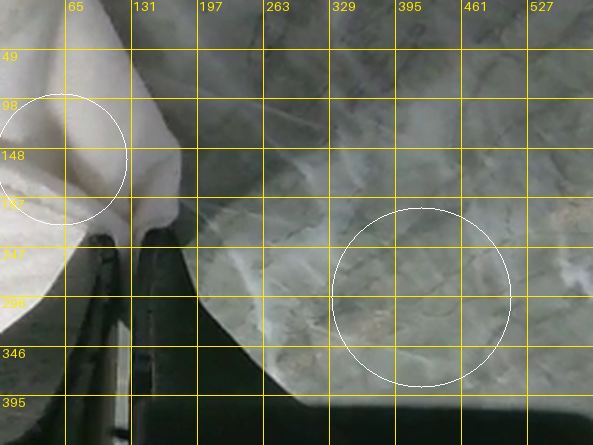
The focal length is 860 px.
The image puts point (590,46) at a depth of 12.1 centimetres.
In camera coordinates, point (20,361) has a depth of 8.6 centimetres.
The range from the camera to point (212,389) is 8.1 centimetres.
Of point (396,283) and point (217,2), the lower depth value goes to point (217,2).
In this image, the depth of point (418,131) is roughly 13.2 centimetres.
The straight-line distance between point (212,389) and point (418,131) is 6.4 centimetres.
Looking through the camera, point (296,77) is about 12.3 centimetres away.
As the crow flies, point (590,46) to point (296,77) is 4.0 centimetres.
